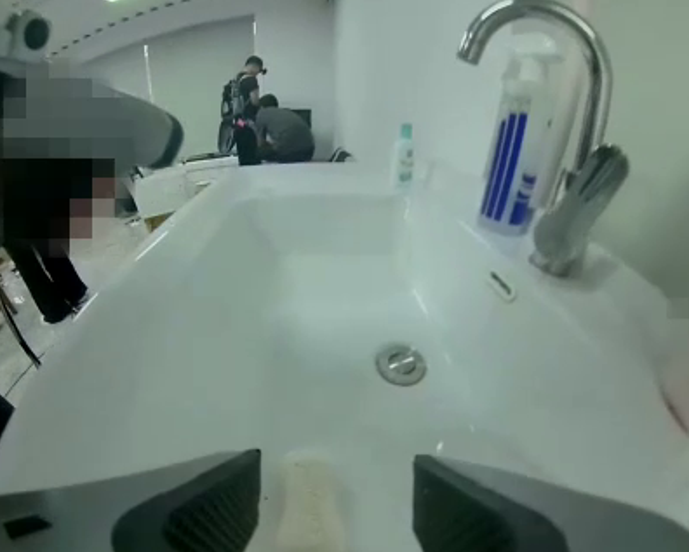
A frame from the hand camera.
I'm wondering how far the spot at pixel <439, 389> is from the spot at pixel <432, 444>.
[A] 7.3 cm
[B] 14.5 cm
A
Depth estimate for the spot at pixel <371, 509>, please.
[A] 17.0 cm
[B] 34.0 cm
A
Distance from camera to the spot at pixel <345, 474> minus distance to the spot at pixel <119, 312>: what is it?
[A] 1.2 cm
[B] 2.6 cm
B
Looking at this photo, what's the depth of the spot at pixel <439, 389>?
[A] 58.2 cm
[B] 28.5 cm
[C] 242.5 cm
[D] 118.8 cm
B
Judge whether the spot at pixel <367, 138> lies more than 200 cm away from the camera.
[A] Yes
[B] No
B
